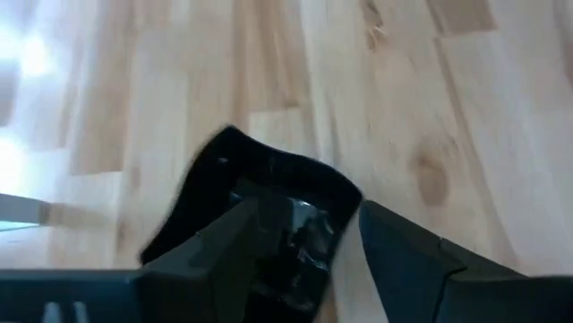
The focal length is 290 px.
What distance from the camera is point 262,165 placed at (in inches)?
6.43

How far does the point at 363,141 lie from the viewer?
0.172 meters

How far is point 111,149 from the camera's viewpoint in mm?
188

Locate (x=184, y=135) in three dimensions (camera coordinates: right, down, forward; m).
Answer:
(-0.068, -0.019, 0.190)

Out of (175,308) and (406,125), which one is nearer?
(175,308)

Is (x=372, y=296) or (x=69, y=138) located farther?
(x=69, y=138)

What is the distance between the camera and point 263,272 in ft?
0.500

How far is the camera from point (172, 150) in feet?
0.613

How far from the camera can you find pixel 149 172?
18.1 cm

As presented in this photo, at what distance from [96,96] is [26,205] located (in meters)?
0.083

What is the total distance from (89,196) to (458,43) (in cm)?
25.4

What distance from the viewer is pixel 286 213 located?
0.529 ft

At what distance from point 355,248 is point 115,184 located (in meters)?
0.150

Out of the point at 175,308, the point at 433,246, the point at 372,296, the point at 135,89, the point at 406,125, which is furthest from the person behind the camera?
the point at 135,89

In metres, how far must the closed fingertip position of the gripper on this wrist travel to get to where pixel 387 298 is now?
0.037

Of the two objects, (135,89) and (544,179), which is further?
(135,89)

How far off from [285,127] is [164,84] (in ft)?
0.309

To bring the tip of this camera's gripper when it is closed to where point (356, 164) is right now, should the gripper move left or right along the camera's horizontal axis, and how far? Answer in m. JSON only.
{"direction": "right", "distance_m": 0.030}

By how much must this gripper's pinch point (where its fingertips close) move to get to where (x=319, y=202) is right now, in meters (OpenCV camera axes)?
(0.007, 0.002, 0.051)

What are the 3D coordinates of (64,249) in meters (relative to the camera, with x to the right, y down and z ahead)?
(-0.133, 0.051, 0.171)

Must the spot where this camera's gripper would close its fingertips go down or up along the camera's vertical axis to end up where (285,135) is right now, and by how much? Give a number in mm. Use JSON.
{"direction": "up", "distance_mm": 37}

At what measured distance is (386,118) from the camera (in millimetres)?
175

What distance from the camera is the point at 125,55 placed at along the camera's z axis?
8.44 inches

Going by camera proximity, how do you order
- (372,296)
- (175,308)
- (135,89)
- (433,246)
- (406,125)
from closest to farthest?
(175,308)
(433,246)
(372,296)
(406,125)
(135,89)

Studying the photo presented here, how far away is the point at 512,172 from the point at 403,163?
0.191ft

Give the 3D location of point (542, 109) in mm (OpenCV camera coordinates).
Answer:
(147, -31, 166)

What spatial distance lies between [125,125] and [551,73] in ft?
0.886
